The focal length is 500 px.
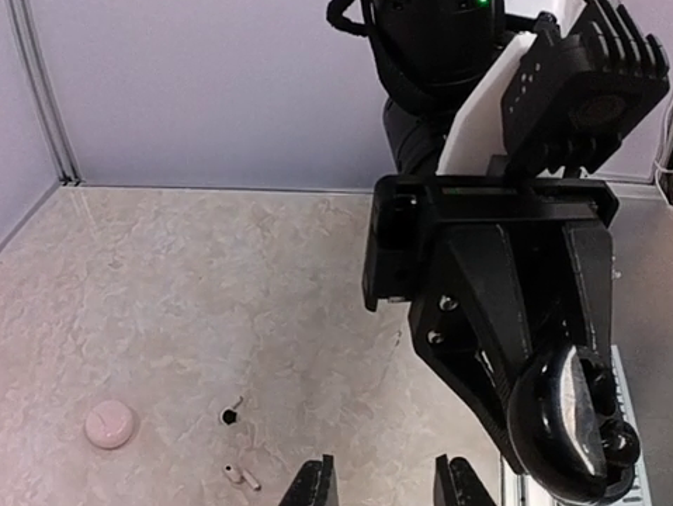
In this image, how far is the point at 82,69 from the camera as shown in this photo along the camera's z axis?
0.715m

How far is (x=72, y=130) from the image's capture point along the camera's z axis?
79.7 centimetres

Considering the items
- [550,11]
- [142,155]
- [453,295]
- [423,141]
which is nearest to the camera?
[453,295]

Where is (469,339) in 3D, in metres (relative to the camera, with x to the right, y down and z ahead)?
(0.049, 0.032, 0.177)

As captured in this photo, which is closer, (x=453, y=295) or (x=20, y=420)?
(x=453, y=295)

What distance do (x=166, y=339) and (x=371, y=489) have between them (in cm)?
26.8

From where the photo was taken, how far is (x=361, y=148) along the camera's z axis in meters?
0.728

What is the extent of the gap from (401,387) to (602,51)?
0.384 m

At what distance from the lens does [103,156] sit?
2.699 ft

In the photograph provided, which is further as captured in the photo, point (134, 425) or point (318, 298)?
point (318, 298)

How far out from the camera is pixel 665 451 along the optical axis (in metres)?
0.346

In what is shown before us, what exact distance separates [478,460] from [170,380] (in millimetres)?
298

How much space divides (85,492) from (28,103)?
66.0cm

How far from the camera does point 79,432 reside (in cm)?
42.0

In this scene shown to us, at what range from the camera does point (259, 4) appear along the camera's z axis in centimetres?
61.2

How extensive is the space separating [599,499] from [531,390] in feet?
0.117

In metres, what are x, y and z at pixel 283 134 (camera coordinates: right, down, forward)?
(-0.082, -0.179, 0.737)

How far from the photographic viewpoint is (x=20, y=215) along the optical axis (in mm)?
729

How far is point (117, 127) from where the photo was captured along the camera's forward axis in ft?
2.547

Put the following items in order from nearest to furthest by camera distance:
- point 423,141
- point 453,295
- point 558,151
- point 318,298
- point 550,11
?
point 558,151, point 453,295, point 423,141, point 550,11, point 318,298

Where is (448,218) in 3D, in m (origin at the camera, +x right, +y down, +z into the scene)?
(0.037, -0.011, 0.159)

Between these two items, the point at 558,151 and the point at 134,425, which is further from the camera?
the point at 134,425

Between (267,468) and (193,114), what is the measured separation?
555mm
